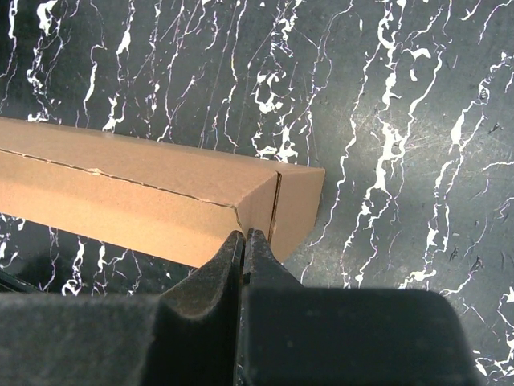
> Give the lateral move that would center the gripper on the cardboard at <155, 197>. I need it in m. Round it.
That's 0.05 m to the left.
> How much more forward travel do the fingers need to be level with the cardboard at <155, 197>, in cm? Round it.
Something like 4 cm.
